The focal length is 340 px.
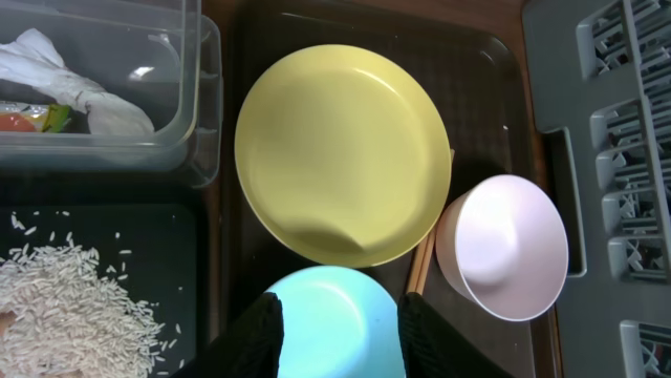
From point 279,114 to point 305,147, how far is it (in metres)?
0.034

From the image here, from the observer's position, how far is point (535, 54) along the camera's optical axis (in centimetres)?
37.7

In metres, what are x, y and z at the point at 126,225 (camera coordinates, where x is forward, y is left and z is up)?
(0.233, 0.146, -0.024)

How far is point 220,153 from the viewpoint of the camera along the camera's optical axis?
25.7cm

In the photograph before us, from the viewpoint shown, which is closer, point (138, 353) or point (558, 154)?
point (138, 353)

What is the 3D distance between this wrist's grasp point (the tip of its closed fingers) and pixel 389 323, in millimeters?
170

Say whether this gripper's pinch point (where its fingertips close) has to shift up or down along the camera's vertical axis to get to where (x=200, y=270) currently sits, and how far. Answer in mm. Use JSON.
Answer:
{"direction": "down", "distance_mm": 24}

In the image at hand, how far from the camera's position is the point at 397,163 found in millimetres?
307

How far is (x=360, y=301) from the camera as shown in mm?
264

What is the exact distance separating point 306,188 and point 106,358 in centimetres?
17.4

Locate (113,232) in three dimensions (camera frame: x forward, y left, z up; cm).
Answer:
(23.0, 15.3, -2.9)

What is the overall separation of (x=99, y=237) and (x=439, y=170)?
0.876 feet

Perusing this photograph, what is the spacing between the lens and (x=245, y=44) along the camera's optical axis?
0.924ft

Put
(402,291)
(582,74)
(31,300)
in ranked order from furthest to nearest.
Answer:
(582,74) > (402,291) > (31,300)

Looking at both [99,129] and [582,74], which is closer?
[99,129]

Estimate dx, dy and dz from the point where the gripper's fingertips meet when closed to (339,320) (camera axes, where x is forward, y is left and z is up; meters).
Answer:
(0.173, -0.002, -0.070)

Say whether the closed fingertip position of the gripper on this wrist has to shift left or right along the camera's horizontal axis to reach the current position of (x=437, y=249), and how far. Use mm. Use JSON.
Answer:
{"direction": "right", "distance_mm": 89}

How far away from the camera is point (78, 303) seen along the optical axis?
0.695 feet

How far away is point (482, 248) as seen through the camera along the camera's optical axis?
32.1 centimetres

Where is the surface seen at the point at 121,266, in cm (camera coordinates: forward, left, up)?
(22.8, 14.7, -5.2)

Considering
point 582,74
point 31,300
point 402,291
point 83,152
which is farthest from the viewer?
point 582,74

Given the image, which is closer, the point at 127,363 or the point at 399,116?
the point at 127,363

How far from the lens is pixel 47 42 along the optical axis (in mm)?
217

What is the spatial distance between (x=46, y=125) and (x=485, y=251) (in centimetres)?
35.3

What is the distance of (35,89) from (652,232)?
0.463 metres

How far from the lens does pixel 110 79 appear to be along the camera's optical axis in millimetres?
242

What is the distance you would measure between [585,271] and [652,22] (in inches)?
8.76
